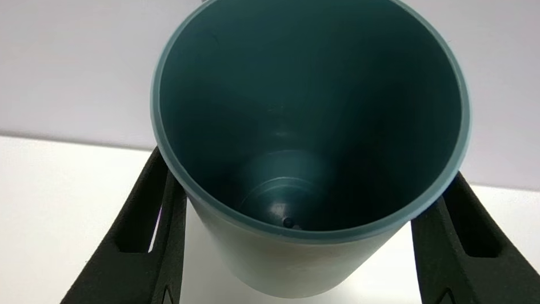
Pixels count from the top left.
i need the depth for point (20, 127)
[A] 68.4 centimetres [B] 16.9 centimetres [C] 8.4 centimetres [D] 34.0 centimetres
D
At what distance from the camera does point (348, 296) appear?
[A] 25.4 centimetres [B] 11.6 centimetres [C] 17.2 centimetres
A
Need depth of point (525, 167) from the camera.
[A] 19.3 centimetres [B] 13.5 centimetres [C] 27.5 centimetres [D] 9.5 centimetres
C
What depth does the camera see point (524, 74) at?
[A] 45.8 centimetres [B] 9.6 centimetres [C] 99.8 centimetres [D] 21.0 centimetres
D
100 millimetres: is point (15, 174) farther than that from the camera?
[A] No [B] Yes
B
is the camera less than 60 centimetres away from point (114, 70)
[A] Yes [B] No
A
